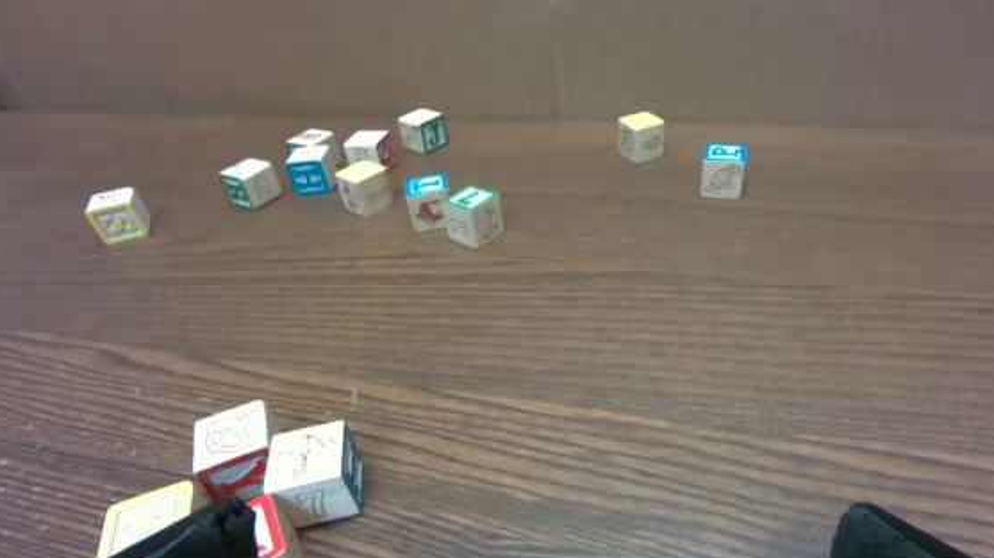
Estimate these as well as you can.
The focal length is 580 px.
Should the TCP slide left or right to align with the white cube at [725, 154]? -> right
how far till the fingertips are even with the white cube at [725, 154]
No need to be exact. -> 36 centimetres
Relative to my fingertips, how far to the side is the cream cube at [316, 487]? No need to be exact. -> 10 centimetres to the left
